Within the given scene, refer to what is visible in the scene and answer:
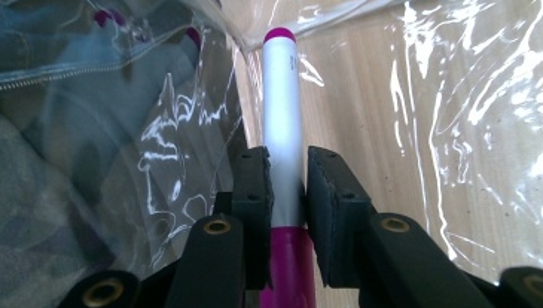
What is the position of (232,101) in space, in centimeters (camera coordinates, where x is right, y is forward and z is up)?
(-2.9, 23.9, 3.9)

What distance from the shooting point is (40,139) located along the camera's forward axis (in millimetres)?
224

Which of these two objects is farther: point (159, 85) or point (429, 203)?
point (159, 85)

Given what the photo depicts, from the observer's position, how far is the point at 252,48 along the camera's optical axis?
22.5 centimetres

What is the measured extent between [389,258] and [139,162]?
230 mm

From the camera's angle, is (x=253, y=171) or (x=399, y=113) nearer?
(x=253, y=171)

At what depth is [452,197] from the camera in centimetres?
20.2

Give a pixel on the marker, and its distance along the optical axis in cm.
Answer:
(281,98), 14.2 cm

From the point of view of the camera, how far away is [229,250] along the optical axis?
0.212 ft

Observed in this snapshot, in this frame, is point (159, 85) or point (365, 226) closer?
point (365, 226)

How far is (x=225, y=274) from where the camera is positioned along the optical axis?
0.06 meters

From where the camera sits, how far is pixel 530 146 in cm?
19.3

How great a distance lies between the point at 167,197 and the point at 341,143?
139 mm

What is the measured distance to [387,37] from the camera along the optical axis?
209 millimetres

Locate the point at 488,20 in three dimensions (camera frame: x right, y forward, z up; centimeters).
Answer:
(13.0, 19.7, 8.0)

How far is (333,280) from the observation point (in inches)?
3.27

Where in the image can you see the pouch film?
(463, 84)

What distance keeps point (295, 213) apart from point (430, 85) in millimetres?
146

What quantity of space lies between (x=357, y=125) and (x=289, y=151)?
0.335ft
